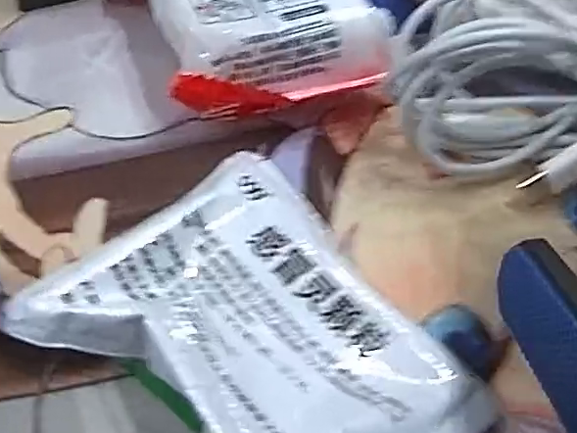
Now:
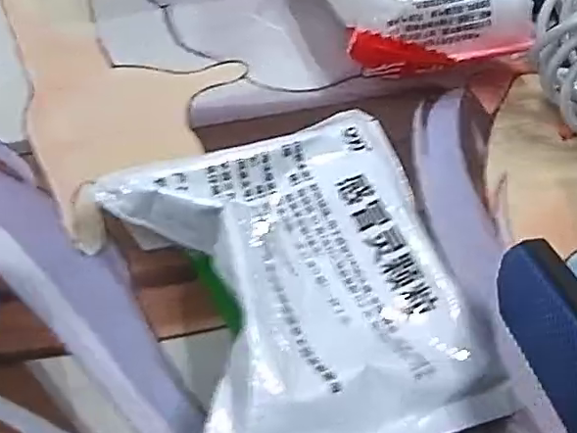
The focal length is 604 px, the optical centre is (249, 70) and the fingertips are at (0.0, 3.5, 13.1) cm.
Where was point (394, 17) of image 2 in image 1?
[217, 56]
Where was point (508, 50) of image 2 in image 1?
[361, 83]
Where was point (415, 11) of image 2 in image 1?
[243, 48]
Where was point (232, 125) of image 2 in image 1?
[56, 178]
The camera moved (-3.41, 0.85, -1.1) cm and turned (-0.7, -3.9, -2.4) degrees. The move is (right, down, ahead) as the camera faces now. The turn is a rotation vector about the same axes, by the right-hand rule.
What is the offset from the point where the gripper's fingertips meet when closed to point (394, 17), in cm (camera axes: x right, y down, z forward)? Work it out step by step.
Same point in image 1: (217, 56)
Lens distortion: small
With the camera's turn undone = (217, 56) rotated by (0.7, 3.9, 2.4) degrees = (259, 48)
Parallax in x = 259 - 394 = -135 px
Pixels from centre = 259 - 249 = 10 px
Depth = (focal length · move right - pixels from centre · move ahead) / parallax = (604 · (-3.41) - 10 · (-1.1)) / (-135) = (-2059.64 - (-11)) / (-135) = -2048.64 / (-135) = 15.2 cm
Right of the camera = (x - centre x) · depth / focal length = (394 - 249) · 15.2 / 604 = 3.6 cm
Down from the camera = (y - centre y) · depth / focal length = (17 - 70) · 15.2 / 604 = -1.3 cm
Offset = (right, down, depth) - fingertips = (3.6, -1.3, 15.2) - (0.0, 3.5, 13.1) = (3.6, -4.8, 2.1) cm
Would closing now pinch that exact spot? no
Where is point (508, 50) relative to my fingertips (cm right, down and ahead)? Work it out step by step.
Same point in image 1: (361, 83)
Lens distortion: too large to triangulate
Estimated depth ≈ 15.9 cm
Right of the camera ≈ 7.3 cm
Down from the camera ≈ -0.6 cm
Offset = (right, down, depth) - fingertips = (7.3, -0.6, 15.9) - (0.0, 3.5, 13.1) = (7.3, -4.1, 2.8) cm
Would closing now pinch that exact spot? no
